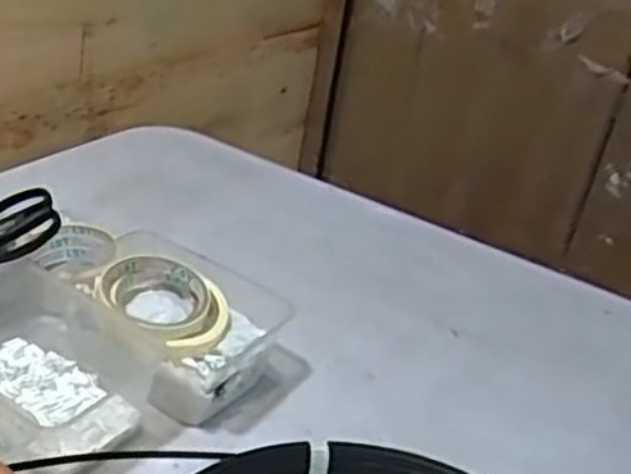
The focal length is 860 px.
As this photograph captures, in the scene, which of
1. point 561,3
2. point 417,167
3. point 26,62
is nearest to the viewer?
point 26,62

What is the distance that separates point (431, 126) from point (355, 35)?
0.218 meters

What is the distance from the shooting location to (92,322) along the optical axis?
2.133 ft

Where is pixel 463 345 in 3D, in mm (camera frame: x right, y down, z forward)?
(126, 95, 768)

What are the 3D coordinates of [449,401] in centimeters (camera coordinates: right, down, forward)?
(10.6, 13.3, 70.4)

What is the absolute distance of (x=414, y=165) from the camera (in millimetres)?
1608

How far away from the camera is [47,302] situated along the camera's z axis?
2.258ft

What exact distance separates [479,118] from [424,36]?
16.9 cm

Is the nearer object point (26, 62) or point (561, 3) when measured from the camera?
point (26, 62)

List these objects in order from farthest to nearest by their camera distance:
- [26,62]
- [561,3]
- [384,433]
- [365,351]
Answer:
[561,3], [26,62], [365,351], [384,433]

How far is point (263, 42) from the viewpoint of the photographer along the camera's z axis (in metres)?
1.539

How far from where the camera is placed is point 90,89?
3.929 feet

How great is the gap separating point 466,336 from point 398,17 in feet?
2.961

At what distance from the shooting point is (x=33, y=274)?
2.208 feet

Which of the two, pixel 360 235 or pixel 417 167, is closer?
pixel 360 235

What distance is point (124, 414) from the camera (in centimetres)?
60.3

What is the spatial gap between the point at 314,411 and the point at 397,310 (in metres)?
0.177

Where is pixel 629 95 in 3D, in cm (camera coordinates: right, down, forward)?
(45.7, -20.5, 138.9)

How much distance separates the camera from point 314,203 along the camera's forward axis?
985 mm

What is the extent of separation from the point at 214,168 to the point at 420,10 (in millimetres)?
657

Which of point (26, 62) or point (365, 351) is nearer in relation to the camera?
point (365, 351)

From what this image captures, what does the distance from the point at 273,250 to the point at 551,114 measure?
0.744 meters

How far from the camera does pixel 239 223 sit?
0.927m
